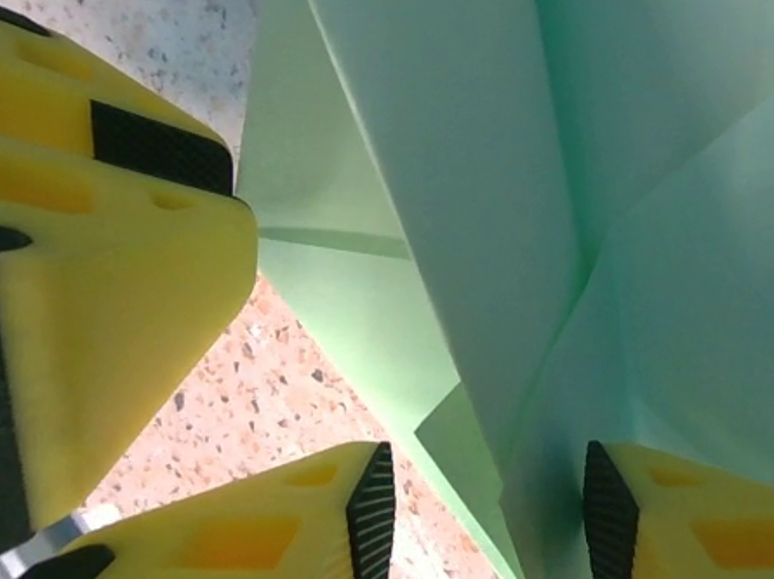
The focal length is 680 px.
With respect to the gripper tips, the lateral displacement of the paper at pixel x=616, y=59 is 0.8 inches right.
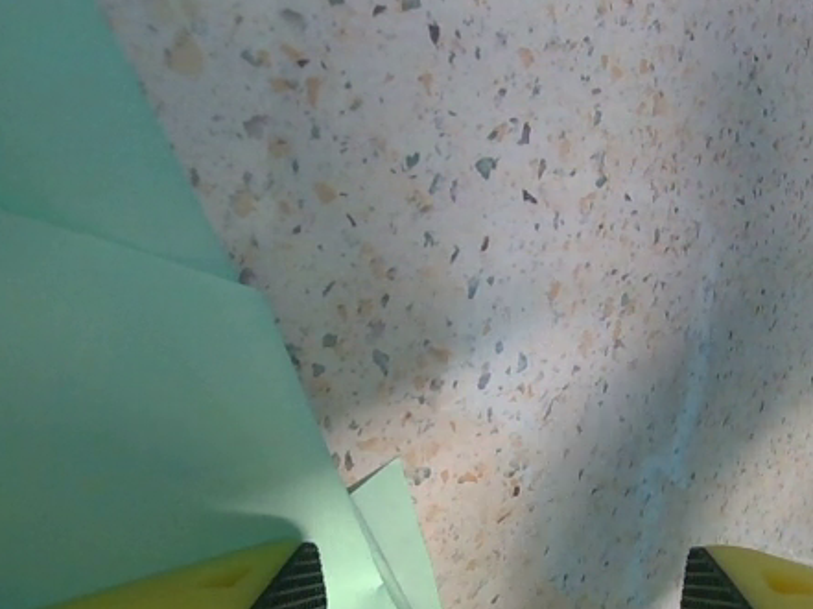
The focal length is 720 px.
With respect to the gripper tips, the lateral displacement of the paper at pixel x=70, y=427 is 1.7 inches left.
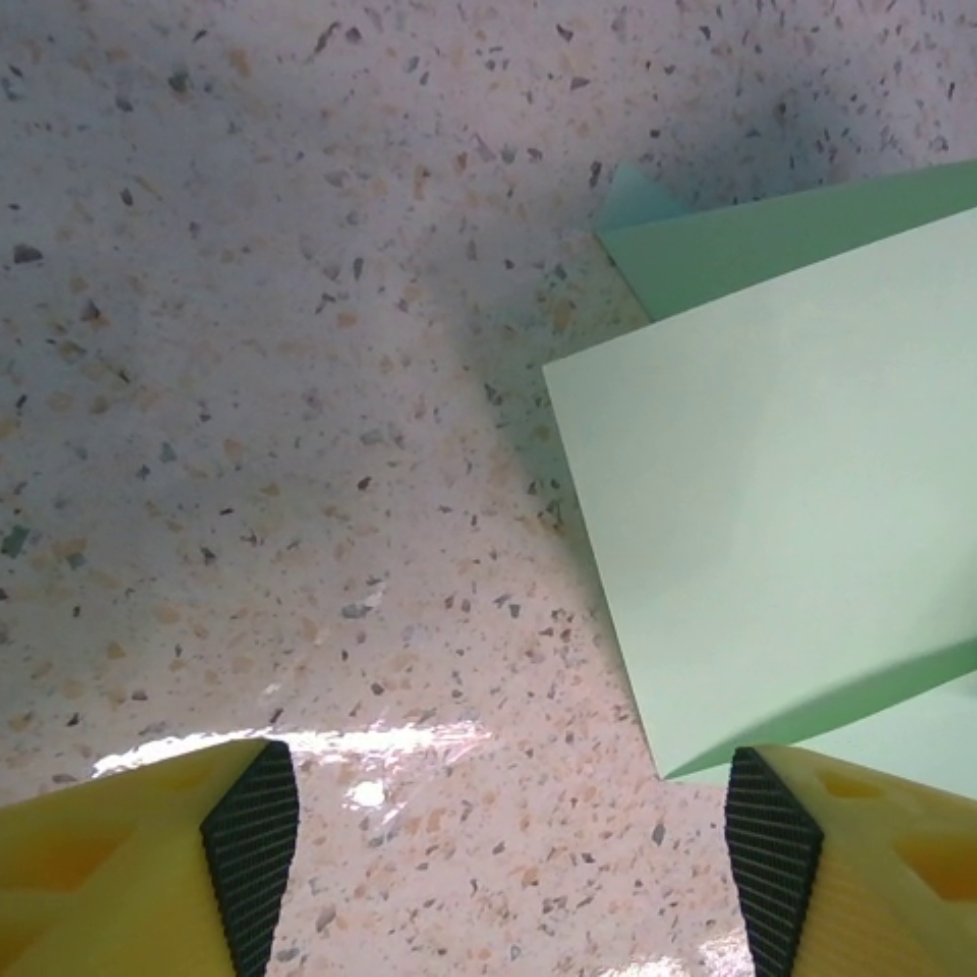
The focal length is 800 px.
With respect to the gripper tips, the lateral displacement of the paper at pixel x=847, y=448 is 2.1 inches right.
